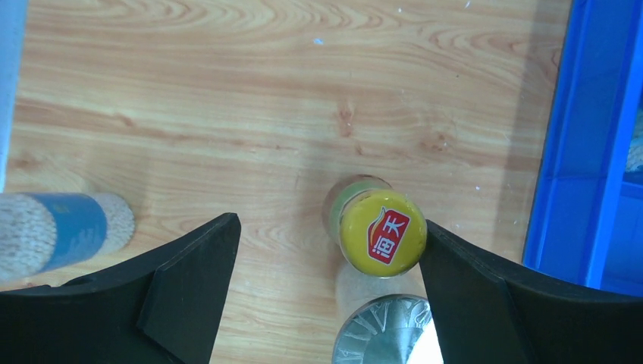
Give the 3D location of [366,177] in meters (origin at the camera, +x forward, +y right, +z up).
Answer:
(0.307, 0.037, 0.008)

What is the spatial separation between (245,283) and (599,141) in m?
0.31

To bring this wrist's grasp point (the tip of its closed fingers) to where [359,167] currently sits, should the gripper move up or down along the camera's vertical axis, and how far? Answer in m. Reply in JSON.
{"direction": "up", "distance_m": 0.036}

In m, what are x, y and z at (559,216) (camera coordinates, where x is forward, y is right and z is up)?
(0.267, 0.192, -0.026)

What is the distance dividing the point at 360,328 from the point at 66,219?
0.724ft

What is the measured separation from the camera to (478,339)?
89mm

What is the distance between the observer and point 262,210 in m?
0.31

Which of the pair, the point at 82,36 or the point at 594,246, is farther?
the point at 82,36

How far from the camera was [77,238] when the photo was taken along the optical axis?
9.44 inches

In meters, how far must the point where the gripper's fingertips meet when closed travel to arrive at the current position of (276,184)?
0.17

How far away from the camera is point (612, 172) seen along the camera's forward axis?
219 mm

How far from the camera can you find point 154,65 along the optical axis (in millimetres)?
314

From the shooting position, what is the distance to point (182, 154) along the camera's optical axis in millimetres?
312

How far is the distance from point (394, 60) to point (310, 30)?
3.35 inches

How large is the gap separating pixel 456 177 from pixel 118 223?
31.0 cm

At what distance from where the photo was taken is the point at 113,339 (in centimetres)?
6.5

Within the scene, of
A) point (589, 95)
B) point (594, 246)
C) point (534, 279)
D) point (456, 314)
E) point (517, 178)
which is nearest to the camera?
point (534, 279)

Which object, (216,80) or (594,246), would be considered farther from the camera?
(216,80)

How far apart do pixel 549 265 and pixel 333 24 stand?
11.28 inches

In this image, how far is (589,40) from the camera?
0.28 m

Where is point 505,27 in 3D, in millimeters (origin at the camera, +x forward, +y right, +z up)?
(307, 170, 150)

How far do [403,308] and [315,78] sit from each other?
0.749 ft

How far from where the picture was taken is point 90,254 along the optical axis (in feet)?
0.86

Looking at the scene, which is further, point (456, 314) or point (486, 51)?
point (486, 51)

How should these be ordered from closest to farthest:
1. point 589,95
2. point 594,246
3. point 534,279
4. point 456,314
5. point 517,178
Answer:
point 534,279 < point 456,314 < point 594,246 < point 589,95 < point 517,178

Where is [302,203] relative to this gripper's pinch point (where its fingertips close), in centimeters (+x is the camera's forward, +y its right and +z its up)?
(16.0, -2.2, 0.1)

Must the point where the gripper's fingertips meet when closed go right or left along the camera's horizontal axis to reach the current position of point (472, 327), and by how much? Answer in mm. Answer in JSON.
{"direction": "right", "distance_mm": 42}
